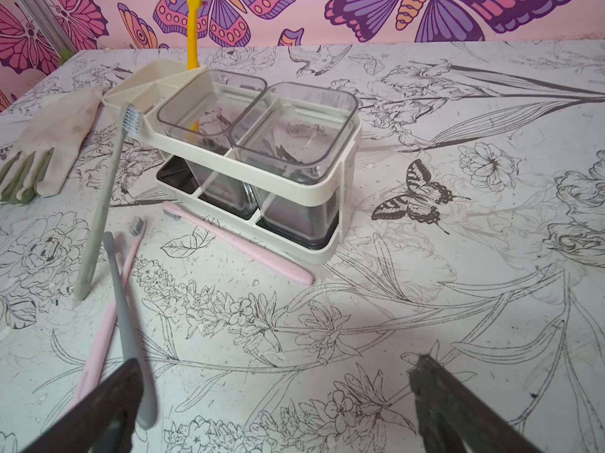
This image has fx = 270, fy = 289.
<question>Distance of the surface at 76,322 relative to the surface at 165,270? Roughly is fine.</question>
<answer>around 89 mm</answer>
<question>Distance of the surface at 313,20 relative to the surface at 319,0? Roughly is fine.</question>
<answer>around 30 mm</answer>
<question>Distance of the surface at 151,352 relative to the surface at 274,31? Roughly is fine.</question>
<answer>around 537 mm</answer>
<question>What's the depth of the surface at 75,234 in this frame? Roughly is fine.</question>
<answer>around 298 mm</answer>
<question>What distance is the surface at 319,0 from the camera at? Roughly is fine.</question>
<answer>around 460 mm</answer>
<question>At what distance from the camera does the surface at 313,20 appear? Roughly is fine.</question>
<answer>around 484 mm</answer>
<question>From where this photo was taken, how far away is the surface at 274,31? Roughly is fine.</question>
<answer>around 511 mm</answer>
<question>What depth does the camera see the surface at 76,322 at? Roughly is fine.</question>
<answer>around 241 mm</answer>
